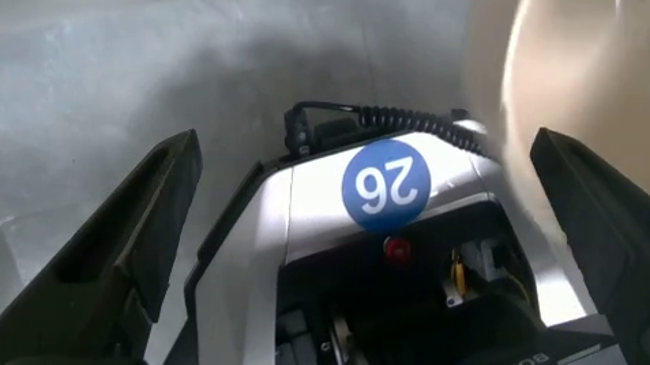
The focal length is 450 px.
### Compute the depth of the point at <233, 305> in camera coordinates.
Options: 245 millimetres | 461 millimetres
461 millimetres

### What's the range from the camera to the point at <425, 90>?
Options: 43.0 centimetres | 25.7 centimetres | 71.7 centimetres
71.7 centimetres

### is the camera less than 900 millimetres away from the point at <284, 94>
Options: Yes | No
Yes

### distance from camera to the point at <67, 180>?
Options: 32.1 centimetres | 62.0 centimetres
62.0 centimetres

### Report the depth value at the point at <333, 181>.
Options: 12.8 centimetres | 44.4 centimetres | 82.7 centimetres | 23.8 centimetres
44.4 centimetres

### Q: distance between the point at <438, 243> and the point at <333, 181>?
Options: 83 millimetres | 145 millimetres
145 millimetres

